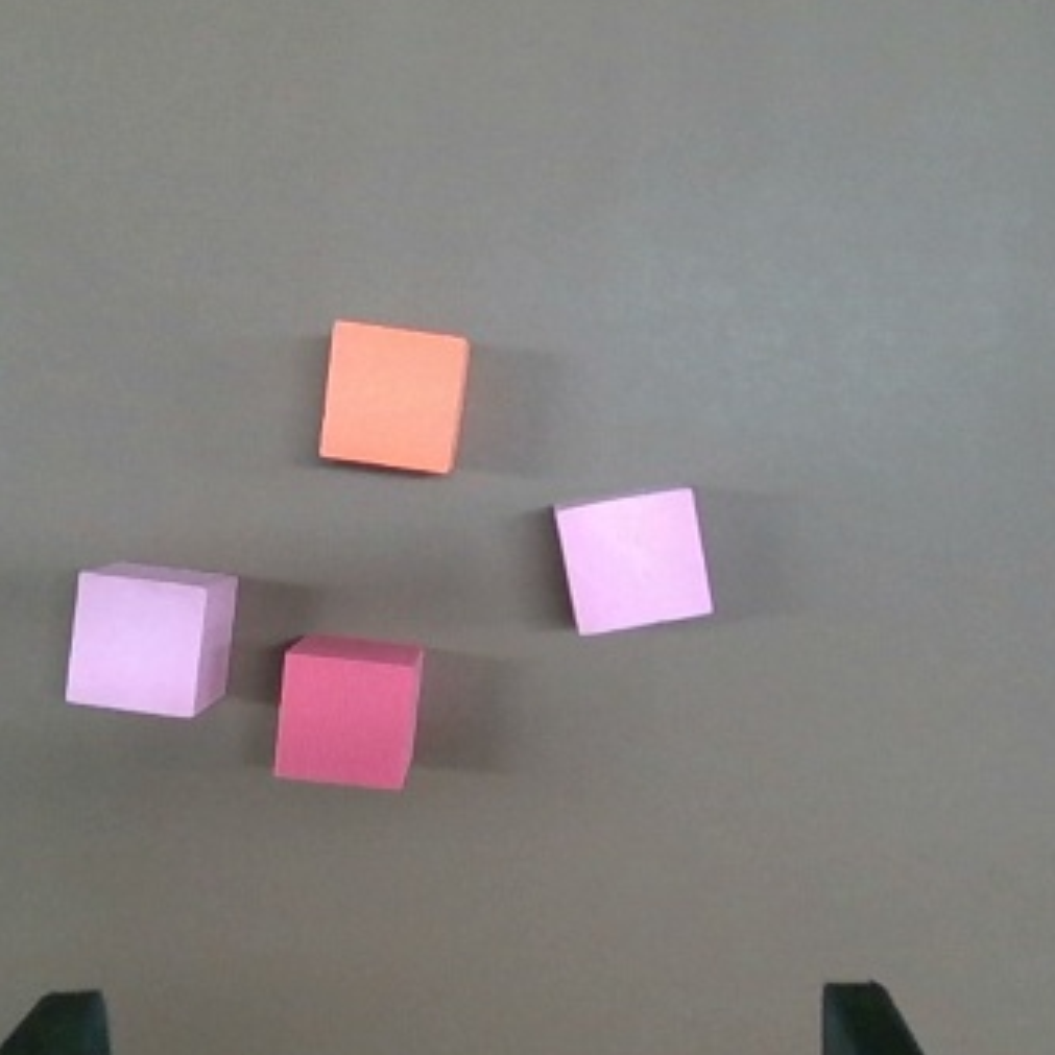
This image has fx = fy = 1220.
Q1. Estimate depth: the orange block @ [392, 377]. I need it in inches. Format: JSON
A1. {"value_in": 21.4}

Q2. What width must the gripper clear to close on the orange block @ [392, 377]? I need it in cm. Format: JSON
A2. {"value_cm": 6.2}

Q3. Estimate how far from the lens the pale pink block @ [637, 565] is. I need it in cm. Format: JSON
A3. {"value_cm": 55.2}

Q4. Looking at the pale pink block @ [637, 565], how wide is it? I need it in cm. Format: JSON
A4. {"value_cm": 6.3}

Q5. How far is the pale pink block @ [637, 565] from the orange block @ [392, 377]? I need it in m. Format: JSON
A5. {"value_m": 0.139}

